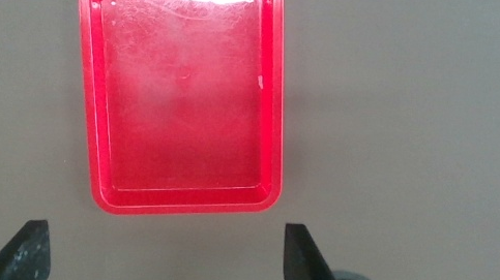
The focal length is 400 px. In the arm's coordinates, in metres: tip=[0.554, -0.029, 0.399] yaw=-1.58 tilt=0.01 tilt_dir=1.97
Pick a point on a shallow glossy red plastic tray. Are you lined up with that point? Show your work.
Shallow glossy red plastic tray: at (182, 88)
Going straight down, the gripper lands at: (190, 94)
Error right in the picture ≈ -0.010 m
Error up in the picture ≈ 0.009 m
Picture right, in the arm's axes = (cos(yaw), sin(yaw)) = (cos(-1.58), sin(-1.58)) = (-0.009, -1.000)
Picture up, in the arm's axes = (-sin(yaw), cos(yaw)) = (1.000, -0.009)
Move = error right × picture right + error up × picture up = -0.010 × (-0.009, -1.000) + 0.009 × (1.000, -0.009) = (0.009, 0.010) m
Goal = tip + move = (0.554, -0.029) + (0.009, 0.010) = (0.563, -0.019) m
Distance to move = √(0.009² + 0.010²) = 0.013 m
Lined up (within 0.02 m)? 0.013 < 0.02, so yes
